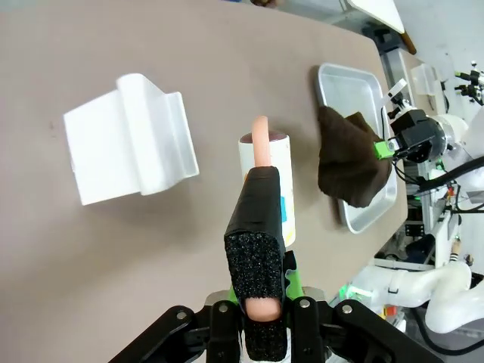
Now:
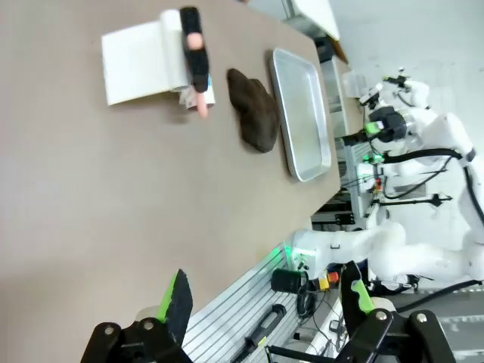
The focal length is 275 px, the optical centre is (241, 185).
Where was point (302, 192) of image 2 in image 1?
[357, 238]
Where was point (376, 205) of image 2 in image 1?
[449, 213]
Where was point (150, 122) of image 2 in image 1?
[140, 213]
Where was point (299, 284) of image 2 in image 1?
hidden
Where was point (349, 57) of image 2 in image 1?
[417, 46]
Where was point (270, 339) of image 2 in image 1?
out of view
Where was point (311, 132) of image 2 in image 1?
hidden
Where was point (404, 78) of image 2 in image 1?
[478, 73]
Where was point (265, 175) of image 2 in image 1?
[306, 236]
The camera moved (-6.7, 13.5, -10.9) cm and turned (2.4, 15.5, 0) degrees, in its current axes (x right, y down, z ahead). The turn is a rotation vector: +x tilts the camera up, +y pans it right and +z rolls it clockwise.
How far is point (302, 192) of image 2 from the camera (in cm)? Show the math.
Same point in image 1: (357, 238)
Lens distortion: too large to triangulate
Depth ~ 75.9 cm
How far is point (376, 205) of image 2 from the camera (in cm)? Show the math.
Same point in image 1: (449, 213)
Lens distortion: too large to triangulate
Depth ~ 236.0 cm
